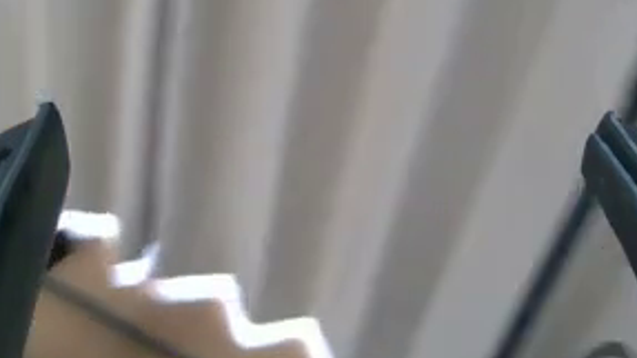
Between the spot at (198, 90) and the spot at (94, 192), the one that comes first in depth is the spot at (198, 90).
Between the spot at (165, 281) and the spot at (496, 299), the one that lies farther from the camera is the spot at (165, 281).
The z-distance from the camera to the spot at (282, 299) is 1151 millimeters.
In the real scene, the spot at (496, 299) and the spot at (165, 281) are separated by 537 millimeters, point to point.
A string stretched from the spot at (198, 90) to the spot at (94, 192) would measure 316 millimeters.
From the spot at (553, 205) to the spot at (36, 18) it is 734 millimeters.
From where the picture was taken, the spot at (553, 205) is about 905 millimeters away.
Relative to the camera, the spot at (36, 18) sits at a depth of 987 millimeters.
